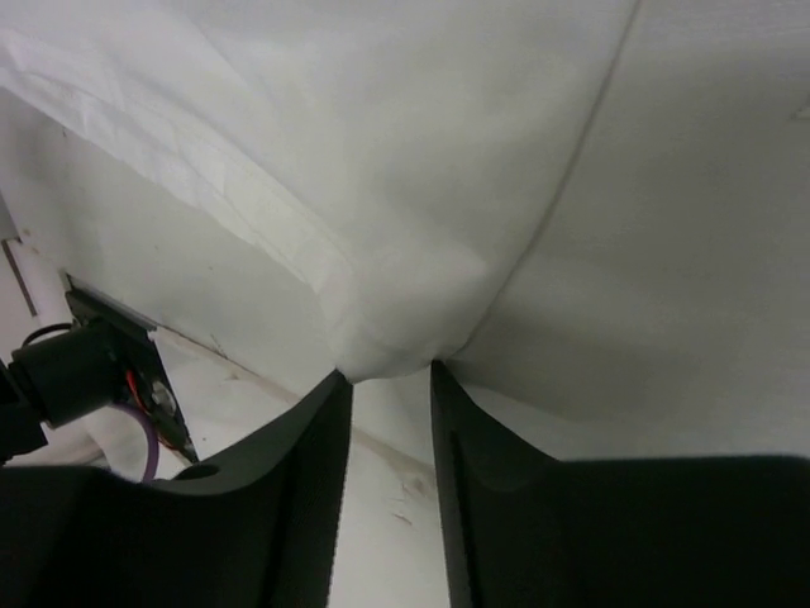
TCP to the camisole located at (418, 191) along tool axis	2.6 centimeters
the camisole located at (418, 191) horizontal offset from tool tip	right 0.8 centimeters
